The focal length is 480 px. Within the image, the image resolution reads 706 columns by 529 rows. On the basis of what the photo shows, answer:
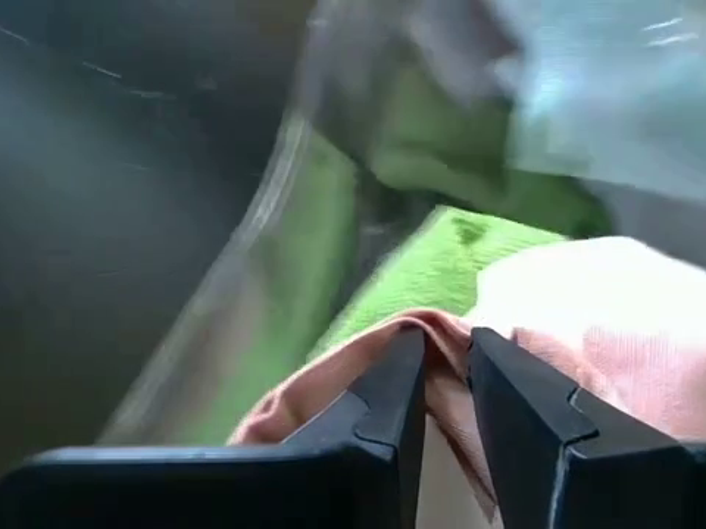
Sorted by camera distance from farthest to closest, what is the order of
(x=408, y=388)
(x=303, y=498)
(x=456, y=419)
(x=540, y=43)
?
(x=540, y=43)
(x=456, y=419)
(x=408, y=388)
(x=303, y=498)

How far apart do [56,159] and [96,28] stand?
2.22 inches

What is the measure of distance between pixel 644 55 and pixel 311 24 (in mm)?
125

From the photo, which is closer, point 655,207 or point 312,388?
point 312,388

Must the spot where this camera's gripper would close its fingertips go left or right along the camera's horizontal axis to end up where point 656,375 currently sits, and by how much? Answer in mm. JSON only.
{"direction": "right", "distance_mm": 52}

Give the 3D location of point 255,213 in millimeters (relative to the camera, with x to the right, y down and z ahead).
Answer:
(-34, -18, 173)

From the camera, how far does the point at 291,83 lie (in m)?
0.187

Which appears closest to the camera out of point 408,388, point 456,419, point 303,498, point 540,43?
point 303,498

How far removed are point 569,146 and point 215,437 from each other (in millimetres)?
150

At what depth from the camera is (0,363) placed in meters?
0.163

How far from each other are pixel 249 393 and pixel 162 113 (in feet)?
0.353

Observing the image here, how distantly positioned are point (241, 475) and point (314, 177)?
149 mm

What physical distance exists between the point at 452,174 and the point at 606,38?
6.6 centimetres

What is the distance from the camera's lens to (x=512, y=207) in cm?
17.0

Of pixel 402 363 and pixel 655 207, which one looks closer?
pixel 402 363

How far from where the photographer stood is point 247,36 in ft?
0.634

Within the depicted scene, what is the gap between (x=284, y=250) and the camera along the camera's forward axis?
171mm

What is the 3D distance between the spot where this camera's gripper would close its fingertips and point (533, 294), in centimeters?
3.1

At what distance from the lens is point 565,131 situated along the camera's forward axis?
15.3cm

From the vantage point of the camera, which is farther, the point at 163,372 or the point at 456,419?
the point at 163,372

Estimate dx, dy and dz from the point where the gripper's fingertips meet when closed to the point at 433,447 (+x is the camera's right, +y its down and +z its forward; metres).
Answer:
(-0.007, 0.020, -0.008)

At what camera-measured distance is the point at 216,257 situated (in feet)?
0.556

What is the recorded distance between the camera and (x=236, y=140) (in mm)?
181

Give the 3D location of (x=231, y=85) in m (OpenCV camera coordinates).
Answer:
(-0.045, -0.068, 0.187)

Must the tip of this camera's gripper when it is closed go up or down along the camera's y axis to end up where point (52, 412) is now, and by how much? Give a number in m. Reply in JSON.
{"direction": "down", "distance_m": 0.027}

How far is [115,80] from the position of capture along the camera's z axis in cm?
19.0

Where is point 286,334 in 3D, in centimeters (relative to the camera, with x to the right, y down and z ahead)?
(-2.2, 2.4, 16.5)
